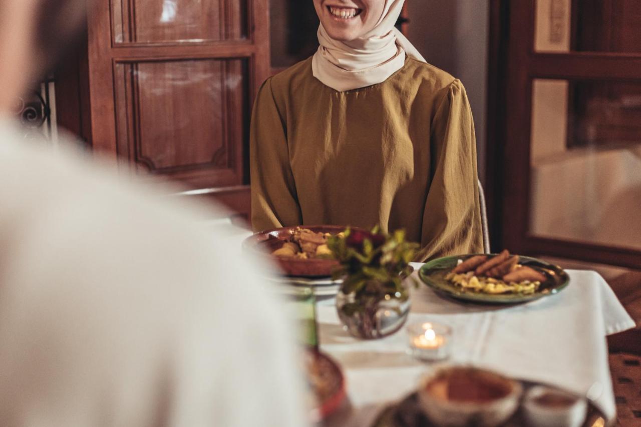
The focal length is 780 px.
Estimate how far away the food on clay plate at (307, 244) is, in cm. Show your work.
Edges: (272, 253), (343, 232)
Real size ~ 13.1 cm
Size in pixels = sqrt((343 - 272)**2 + (253 - 232)**2) = 74 px
Distance = focal length * real size / size in pixels = 780 * 13.1 / 74 = 138.1 cm
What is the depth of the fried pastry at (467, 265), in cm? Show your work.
Edges: (453, 272), (486, 255)
Real size ~ 6.5 cm
Size in pixels = sqrt((486 - 453)**2 + (272 - 255)**2) = 37 px
Distance = focal length * real size / size in pixels = 780 * 6.5 / 37 = 137.0 cm
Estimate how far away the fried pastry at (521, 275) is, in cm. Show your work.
Edges: (502, 278), (546, 277)
Real size ~ 7.3 cm
Size in pixels = sqrt((546 - 502)**2 + (278 - 277)**2) = 44 px
Distance = focal length * real size / size in pixels = 780 * 7.3 / 44 = 129.4 cm
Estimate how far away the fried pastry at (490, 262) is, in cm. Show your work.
Edges: (475, 274), (510, 254)
Real size ~ 6.9 cm
Size in pixels = sqrt((510 - 475)**2 + (274 - 254)**2) = 40 px
Distance = focal length * real size / size in pixels = 780 * 6.9 / 40 = 134.6 cm
